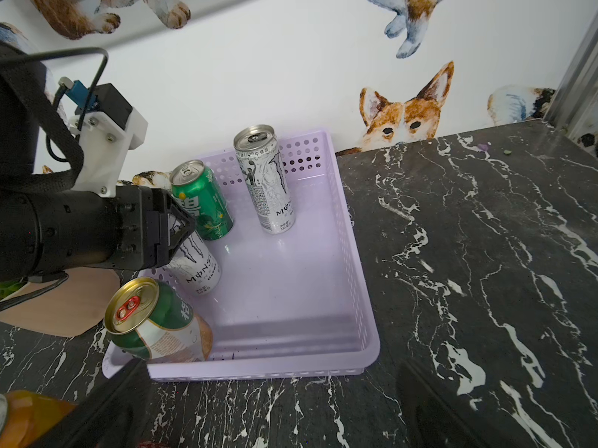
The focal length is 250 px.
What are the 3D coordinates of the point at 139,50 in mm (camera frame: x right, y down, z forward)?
(-265, -268, 390)

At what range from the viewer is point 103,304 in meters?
0.349

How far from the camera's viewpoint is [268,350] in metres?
0.287

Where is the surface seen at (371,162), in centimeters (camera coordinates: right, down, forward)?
(12.7, -10.4, 47.1)

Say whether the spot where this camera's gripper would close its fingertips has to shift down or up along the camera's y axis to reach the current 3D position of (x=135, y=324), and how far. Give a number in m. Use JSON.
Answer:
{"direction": "down", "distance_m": 0.031}

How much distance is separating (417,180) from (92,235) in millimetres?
428

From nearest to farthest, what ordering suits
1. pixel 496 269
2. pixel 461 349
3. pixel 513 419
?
pixel 513 419 → pixel 461 349 → pixel 496 269

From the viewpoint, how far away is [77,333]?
1.106 ft

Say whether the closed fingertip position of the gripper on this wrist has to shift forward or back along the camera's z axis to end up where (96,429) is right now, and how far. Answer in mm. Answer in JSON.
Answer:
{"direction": "back", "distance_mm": 35}

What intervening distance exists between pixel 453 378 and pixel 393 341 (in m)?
0.055

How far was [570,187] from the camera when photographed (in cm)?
36.5

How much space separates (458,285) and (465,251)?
4.9cm

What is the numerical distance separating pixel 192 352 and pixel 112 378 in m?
0.211

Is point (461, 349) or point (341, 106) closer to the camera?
point (461, 349)

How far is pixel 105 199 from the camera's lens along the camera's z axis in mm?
197

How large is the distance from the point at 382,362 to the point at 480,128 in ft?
1.484

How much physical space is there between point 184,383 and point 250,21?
47.3cm

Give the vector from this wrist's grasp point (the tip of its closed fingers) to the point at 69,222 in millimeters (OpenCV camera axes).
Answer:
(-150, -53, 64)

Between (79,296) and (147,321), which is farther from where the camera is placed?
(79,296)

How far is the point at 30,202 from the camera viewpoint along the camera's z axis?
139 mm

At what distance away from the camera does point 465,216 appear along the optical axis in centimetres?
36.3

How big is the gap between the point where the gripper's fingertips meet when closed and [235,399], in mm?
217

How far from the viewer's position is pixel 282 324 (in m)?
0.304

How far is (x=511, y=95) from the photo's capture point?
0.465 m

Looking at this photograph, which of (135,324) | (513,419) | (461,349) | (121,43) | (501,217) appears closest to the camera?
(135,324)

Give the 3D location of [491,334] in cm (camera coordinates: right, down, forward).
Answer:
(18.8, 10.2, 26.8)

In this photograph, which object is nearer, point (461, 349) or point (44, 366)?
point (461, 349)
